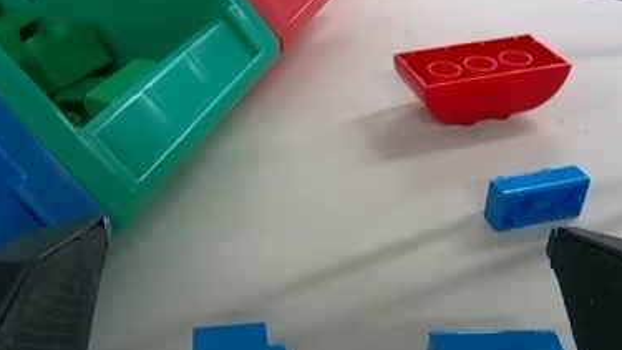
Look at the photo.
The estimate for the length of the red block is 61 mm.
